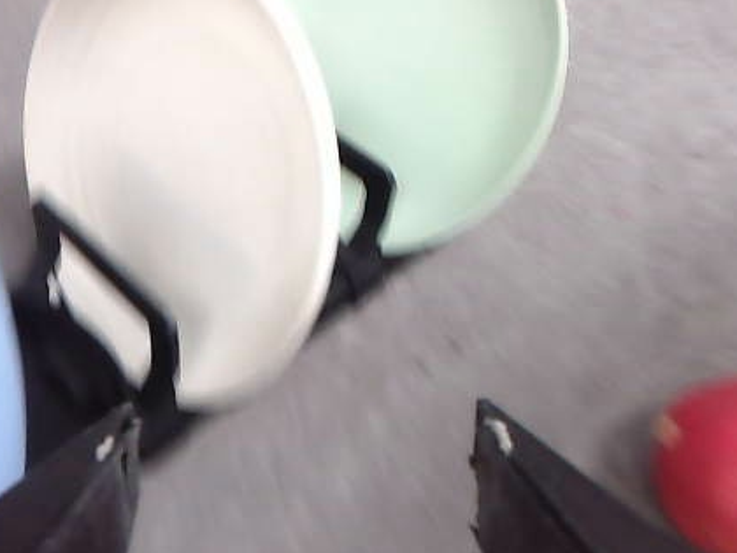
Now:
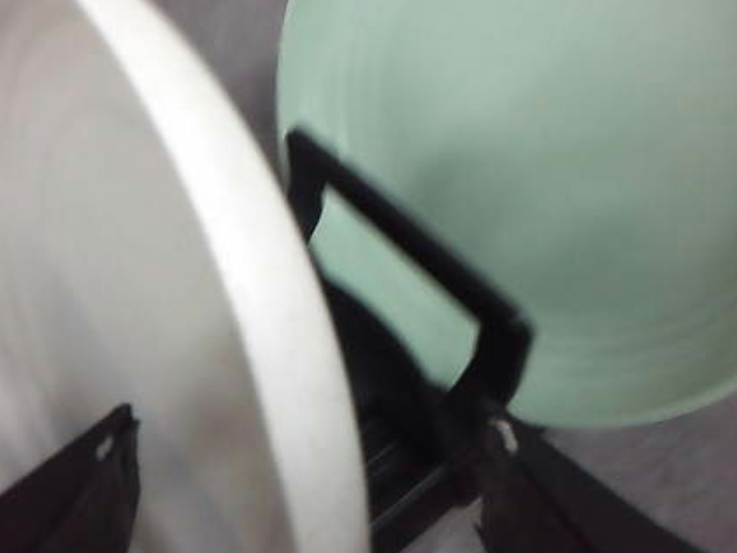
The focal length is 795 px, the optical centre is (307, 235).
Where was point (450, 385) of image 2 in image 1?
[349, 238]
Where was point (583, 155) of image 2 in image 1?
[418, 108]
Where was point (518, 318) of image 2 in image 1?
[389, 176]
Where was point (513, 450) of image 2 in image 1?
on the gripper
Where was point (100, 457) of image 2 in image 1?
on the gripper
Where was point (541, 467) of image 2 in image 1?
on the gripper
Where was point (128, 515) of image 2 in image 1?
on the gripper
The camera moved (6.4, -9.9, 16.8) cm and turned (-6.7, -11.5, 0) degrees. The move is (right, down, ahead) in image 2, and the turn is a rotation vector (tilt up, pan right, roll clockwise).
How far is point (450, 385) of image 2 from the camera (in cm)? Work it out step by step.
In image 1: (349, 238)
Lens distortion: small
Without the rotation = (349, 238) rotated by (6.7, 11.5, 0) degrees = (514, 143)
Shift in y = 143 − 385 = -242 px
Pixels from centre = 143 − 235 = -92 px
Depth = (focal length × move down − pixels from centre × move ahead) / shift = (795 × (-9.9) − (-92) × 16.8) / (-242) = (-7870.5 − (-1545.6)) / (-242) = -6324.9 / (-242) = 26.1 cm
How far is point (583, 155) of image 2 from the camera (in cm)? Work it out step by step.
In image 1: (418, 108)
Lens distortion: small
Without the rotation = (418, 108) rotated by (6.7, 11.5, 0) degrees = (593, 1)
Shift in y = 1 − 155 = -154 px
Pixels from centre = 1 − 235 = -234 px
Depth = (focal length × move down − pixels from centre × move ahead) / shift = (795 × (-9.9) − (-234) × 16.8) / (-154) = (-7870.5 − (-3931.2)) / (-154) = -3939.3 / (-154) = 25.6 cm
